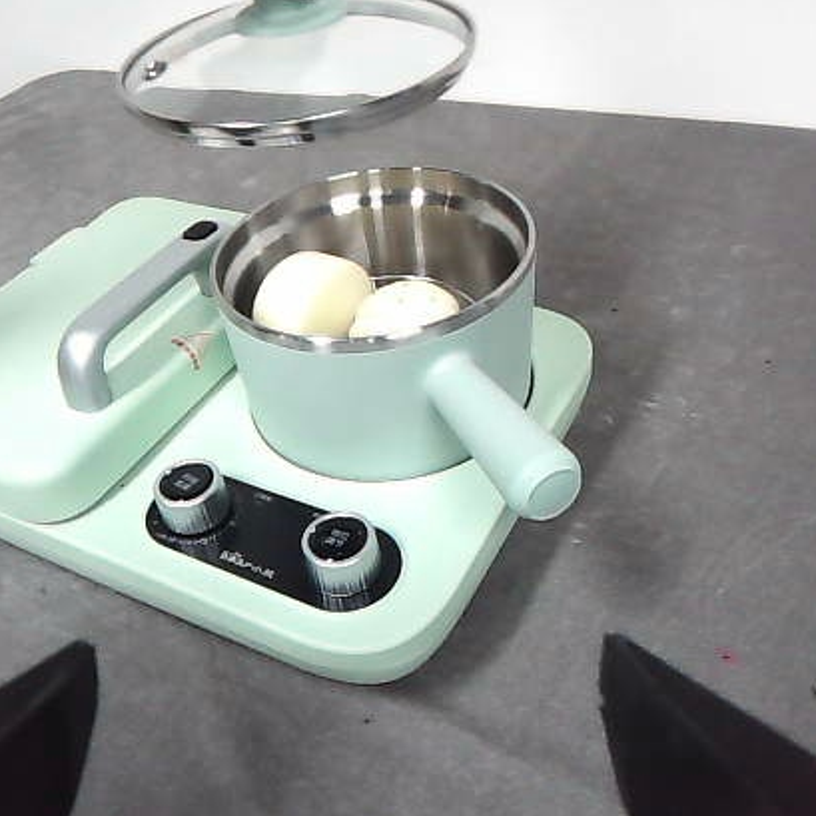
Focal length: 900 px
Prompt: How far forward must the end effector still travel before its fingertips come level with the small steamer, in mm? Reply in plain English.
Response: Close to 277 mm.

